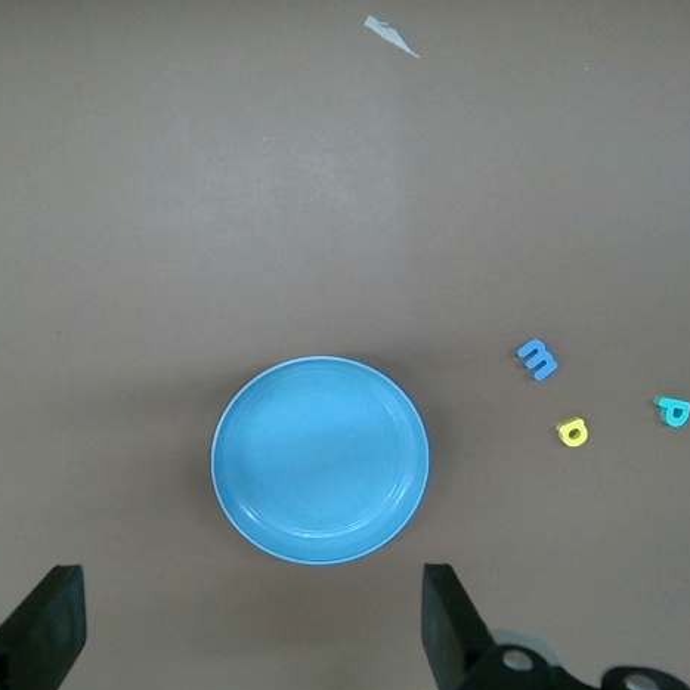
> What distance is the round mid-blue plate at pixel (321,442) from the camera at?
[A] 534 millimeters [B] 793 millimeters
A
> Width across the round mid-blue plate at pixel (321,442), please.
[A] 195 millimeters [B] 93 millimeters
A
